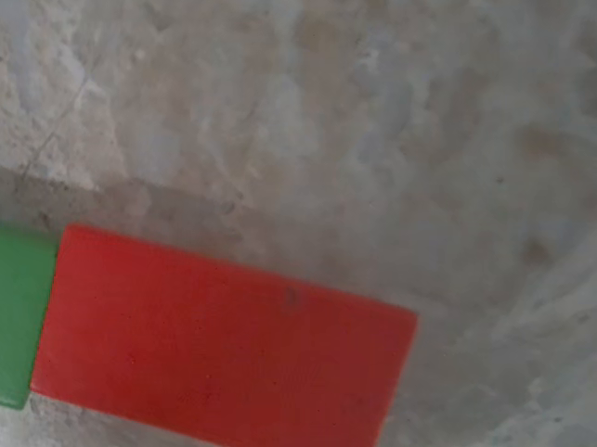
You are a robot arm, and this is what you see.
Can you see a red rectangular block? Write 1 for yes and 0 for no.
1

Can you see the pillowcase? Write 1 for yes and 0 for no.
0

